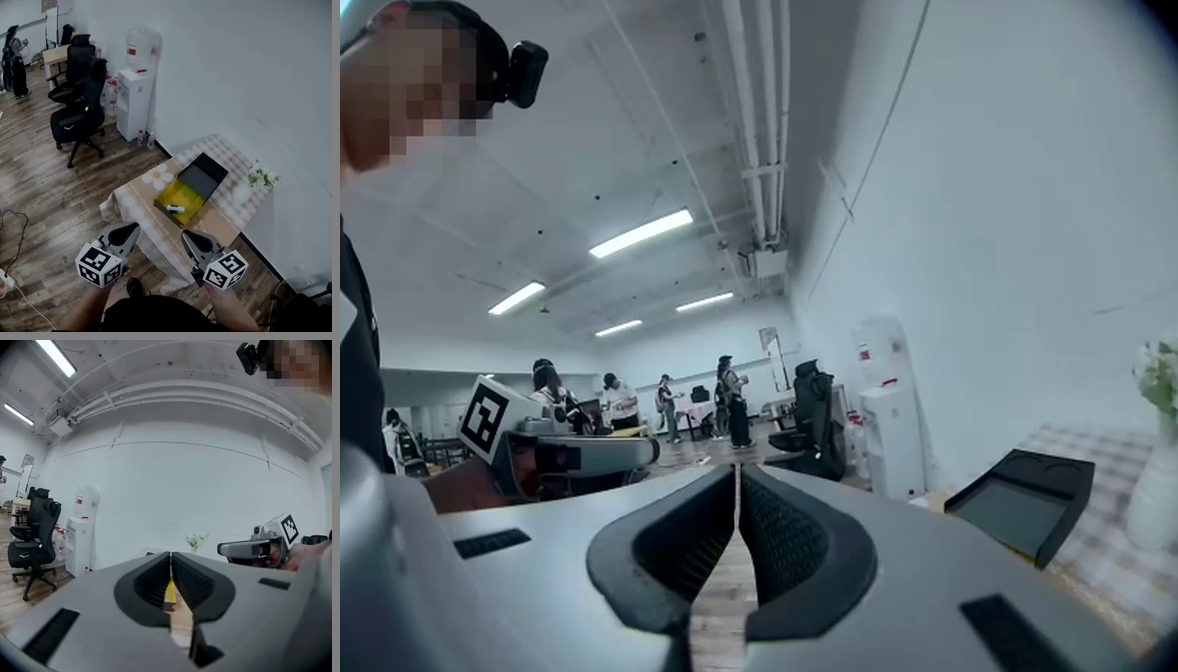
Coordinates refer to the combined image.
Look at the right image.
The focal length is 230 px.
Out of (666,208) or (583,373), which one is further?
(583,373)

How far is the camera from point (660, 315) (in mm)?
4777

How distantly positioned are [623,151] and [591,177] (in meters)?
0.516

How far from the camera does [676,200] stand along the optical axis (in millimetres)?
2852

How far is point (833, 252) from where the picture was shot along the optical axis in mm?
2286

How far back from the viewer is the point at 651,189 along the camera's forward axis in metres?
2.545

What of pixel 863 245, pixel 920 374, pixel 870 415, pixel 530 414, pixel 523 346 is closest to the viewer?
pixel 530 414

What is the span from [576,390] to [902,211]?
19.663 ft

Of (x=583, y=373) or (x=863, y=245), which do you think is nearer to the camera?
(x=863, y=245)

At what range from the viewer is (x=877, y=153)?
1.084 metres

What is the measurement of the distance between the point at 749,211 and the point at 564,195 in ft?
8.117

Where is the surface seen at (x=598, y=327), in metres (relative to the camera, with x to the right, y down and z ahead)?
(-3.645, -0.237, 4.636)

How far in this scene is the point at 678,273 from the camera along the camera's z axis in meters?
4.422

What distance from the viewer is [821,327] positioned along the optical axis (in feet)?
11.369

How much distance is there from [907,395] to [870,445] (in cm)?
47.2

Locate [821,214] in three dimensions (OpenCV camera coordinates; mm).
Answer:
(656, -1252, 2262)

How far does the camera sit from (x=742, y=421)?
3.717 metres
